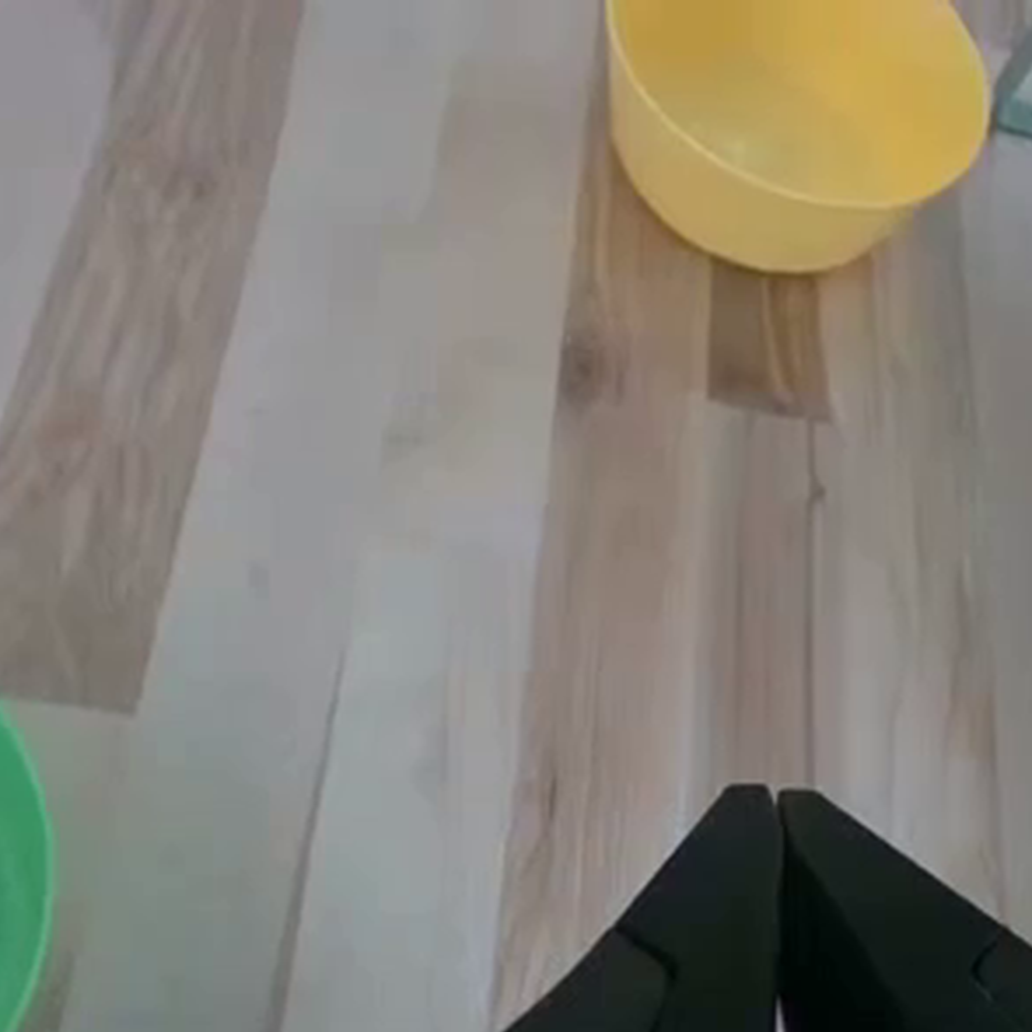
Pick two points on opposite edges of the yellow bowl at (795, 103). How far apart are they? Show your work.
Physical span ≈ 11.1 cm
Edges: (613, 136), (984, 136)
Span in the image = 984 − 613 = 371 px
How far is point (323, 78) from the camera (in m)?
0.342
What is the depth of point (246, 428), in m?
0.293
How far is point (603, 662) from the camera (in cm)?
29.4
